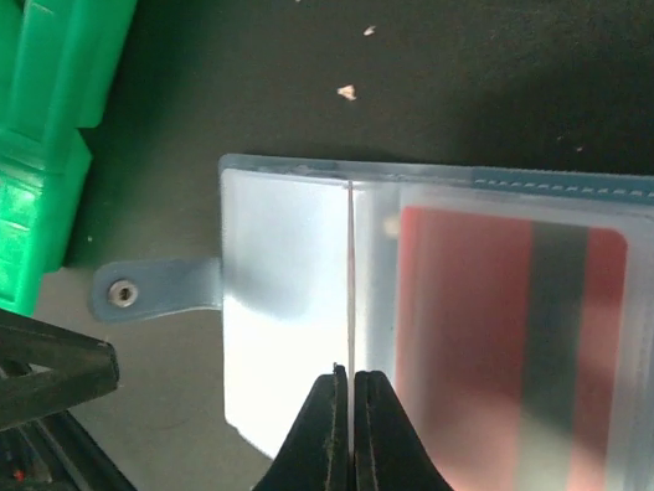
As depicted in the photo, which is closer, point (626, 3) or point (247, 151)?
point (626, 3)

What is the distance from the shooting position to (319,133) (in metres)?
0.152

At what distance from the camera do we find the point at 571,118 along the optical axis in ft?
0.331

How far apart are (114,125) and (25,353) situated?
145 mm

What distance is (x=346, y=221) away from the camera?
0.135 metres

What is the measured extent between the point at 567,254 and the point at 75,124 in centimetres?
20.9

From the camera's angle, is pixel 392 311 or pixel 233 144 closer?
pixel 392 311

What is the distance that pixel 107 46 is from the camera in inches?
8.46

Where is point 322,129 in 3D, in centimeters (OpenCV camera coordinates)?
(-0.1, -3.6, 15.1)

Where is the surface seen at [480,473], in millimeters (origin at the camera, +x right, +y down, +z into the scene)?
(37, 54, 115)

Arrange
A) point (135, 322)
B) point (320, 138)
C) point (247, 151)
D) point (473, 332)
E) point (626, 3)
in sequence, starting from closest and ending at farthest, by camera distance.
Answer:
point (626, 3) → point (473, 332) → point (320, 138) → point (247, 151) → point (135, 322)

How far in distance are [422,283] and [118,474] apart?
278 mm

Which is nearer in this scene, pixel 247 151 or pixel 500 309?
pixel 500 309

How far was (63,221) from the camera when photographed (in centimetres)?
28.1

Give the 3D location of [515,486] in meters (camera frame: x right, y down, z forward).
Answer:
(0.043, 0.054, 0.110)

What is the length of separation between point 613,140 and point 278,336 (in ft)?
0.359

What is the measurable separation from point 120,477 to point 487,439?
273 mm

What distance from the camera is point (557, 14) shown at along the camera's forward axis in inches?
3.93

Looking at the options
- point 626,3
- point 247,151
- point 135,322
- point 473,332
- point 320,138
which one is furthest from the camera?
point 135,322

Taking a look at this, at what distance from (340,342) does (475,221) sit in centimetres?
5.5

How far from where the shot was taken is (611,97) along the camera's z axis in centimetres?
9.5

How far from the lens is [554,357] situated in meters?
0.100

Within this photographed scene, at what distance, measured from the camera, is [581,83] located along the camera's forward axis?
99 mm
